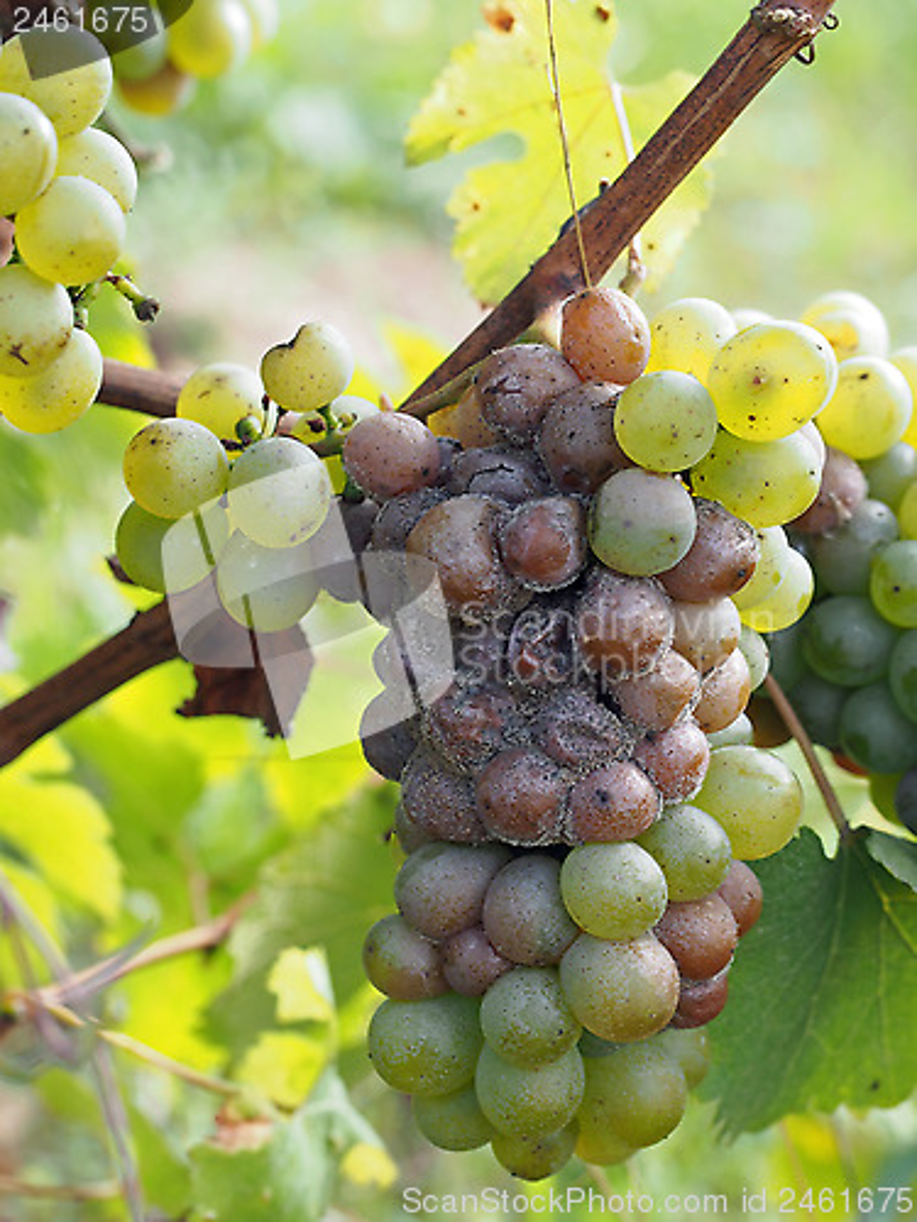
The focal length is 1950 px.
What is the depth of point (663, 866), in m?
0.277
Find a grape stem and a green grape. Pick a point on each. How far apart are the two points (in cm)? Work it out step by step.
Grape stem: pixel (810, 756), depth ≈ 32.6 cm
Green grape: pixel (771, 380), depth ≈ 27.2 cm
Difference across the image ≈ 5.9 cm
Depth difference = 32.6 - 27.2 = 5.4 cm
Total distance = √(difference across the image² + depth difference²) = √(5.9² + 5.4²) = 8.0 cm
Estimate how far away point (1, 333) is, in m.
0.268
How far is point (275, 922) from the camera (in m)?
0.420
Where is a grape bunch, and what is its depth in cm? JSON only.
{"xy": [578, 714], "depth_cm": 27.1}
